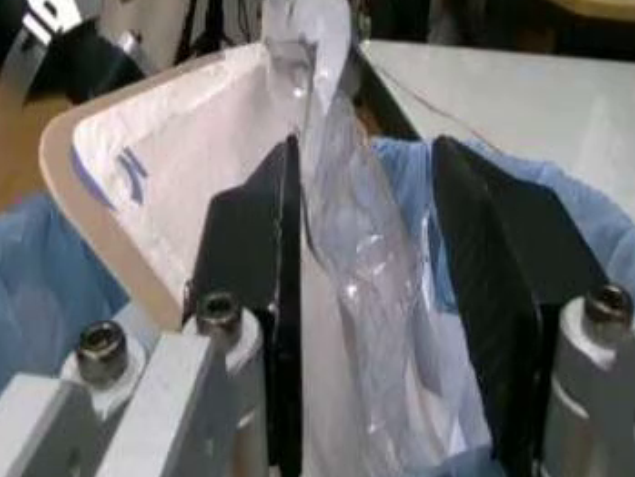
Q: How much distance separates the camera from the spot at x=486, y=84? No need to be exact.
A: about 0.65 m
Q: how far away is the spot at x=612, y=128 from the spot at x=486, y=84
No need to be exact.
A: about 0.13 m
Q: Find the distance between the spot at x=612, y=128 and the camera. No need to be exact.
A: about 0.59 m
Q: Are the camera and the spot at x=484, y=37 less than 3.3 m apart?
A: yes
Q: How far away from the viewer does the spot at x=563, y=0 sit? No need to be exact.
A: about 1.33 m
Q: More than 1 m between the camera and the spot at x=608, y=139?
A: no
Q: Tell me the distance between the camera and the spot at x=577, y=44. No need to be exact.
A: about 1.33 m
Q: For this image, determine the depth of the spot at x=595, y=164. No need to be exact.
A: about 0.52 m
